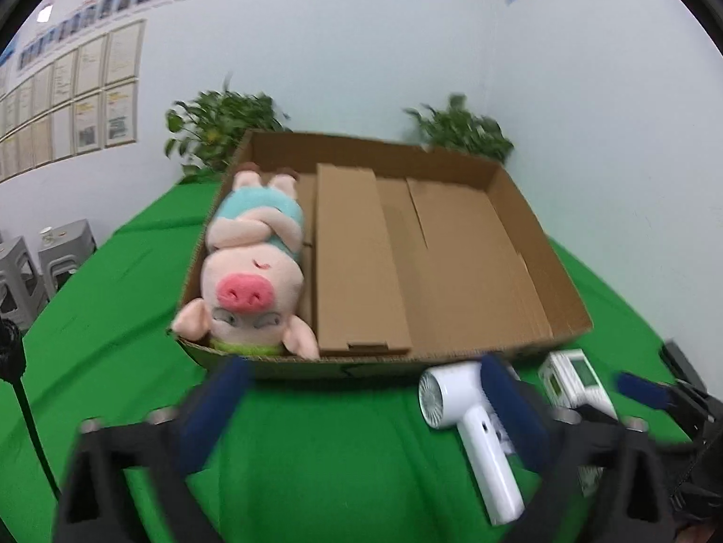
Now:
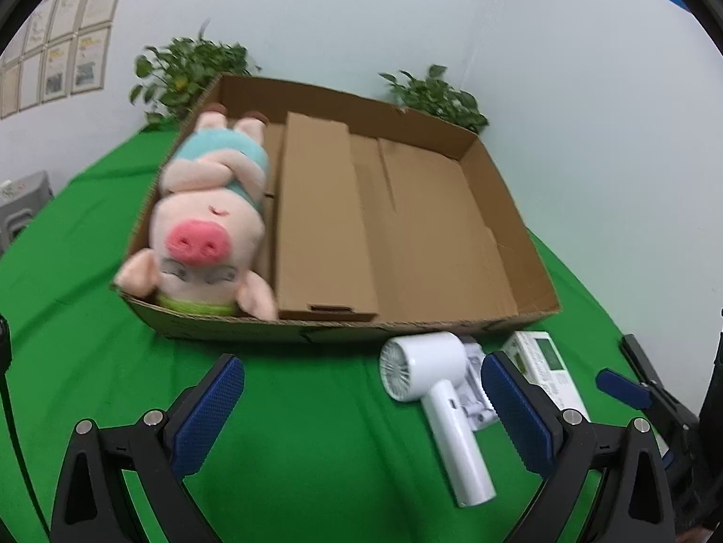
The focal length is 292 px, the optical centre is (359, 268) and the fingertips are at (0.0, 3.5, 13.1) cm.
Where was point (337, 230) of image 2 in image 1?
[370, 274]
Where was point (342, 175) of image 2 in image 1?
[372, 221]
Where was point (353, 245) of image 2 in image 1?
[385, 288]
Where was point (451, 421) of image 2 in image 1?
[484, 444]
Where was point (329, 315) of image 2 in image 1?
[366, 352]
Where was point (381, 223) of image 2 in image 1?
[413, 263]
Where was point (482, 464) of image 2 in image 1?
[512, 483]
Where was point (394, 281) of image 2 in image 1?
[428, 317]
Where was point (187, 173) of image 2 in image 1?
[230, 231]
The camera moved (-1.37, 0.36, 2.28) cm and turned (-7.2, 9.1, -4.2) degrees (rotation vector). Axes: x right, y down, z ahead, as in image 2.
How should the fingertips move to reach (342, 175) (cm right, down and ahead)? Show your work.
Match in image 1: (372, 221)
Lens distortion: too large to triangulate
Depth by eye ~ 30.3 cm
Right of the camera ~ -1.8 cm
Down from the camera ~ -10.1 cm
From the fingertips = (right, down, depth) - fingertips = (-1.8, -10.1, 30.3) - (0.0, 3.5, 13.1) = (-1.8, -13.6, 17.2) cm
Between the fingers? no
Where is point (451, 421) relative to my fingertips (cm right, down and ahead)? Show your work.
Match in image 1: (484, 444)
Lens distortion: too large to triangulate
Depth by eye ~ 20.2 cm
Right of the camera ~ 7.4 cm
Down from the camera ~ 12.3 cm
From the fingertips = (right, down, depth) - fingertips = (7.4, 12.3, 20.2) - (0.0, 3.5, 13.1) = (7.4, 8.8, 7.1) cm
Between the fingers? no
